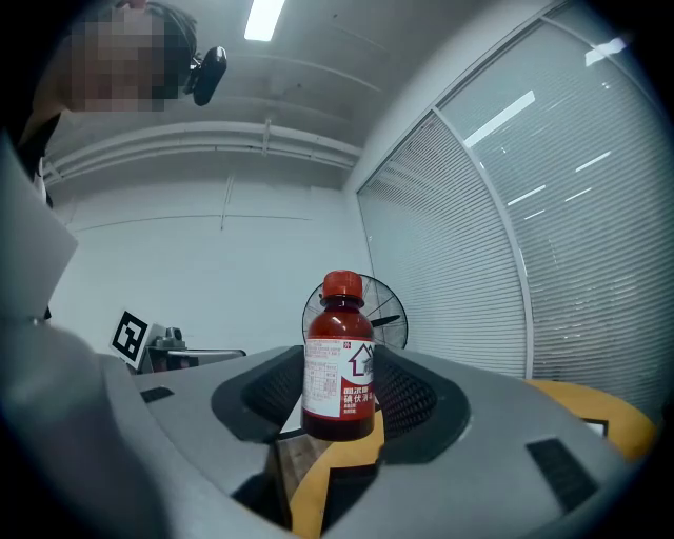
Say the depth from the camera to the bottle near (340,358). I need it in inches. 3.7 inches
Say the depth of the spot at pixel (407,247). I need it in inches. 43.5 inches
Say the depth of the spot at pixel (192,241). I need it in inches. 43.2 inches
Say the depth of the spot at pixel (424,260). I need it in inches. 38.3 inches
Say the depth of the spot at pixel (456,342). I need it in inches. 29.9 inches
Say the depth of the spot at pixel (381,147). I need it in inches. 48.5 inches
